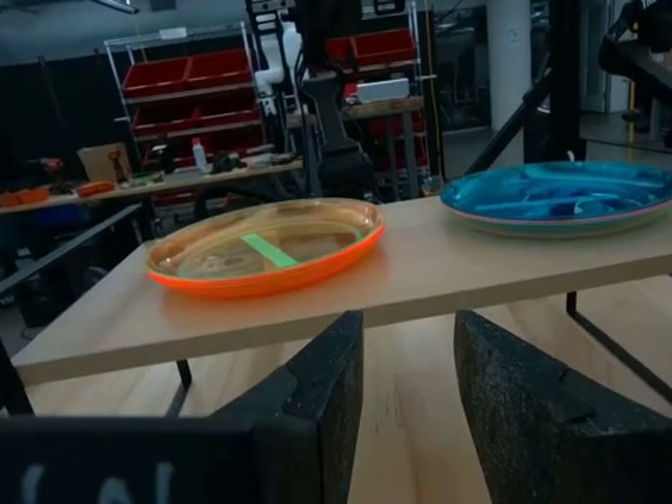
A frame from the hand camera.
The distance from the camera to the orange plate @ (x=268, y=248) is 12.5 inches.
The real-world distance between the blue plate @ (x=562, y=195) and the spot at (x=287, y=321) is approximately 9.0 inches.
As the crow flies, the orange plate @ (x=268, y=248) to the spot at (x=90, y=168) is 137.9 inches.
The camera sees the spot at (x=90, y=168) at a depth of 131.4 inches.
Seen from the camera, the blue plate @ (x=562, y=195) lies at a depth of 12.7 inches.
